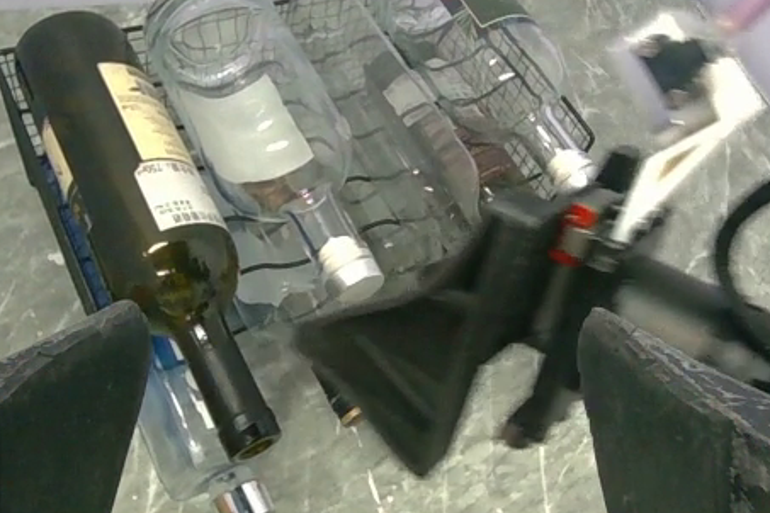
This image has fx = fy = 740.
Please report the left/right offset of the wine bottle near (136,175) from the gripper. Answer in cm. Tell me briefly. Probably 13.3 cm to the left.
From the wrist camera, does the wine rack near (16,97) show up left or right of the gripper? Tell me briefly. Left for the wine rack near (16,97).
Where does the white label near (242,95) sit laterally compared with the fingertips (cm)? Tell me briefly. Best guess: 10.1 cm to the left.
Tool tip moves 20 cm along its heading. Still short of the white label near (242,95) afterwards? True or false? true
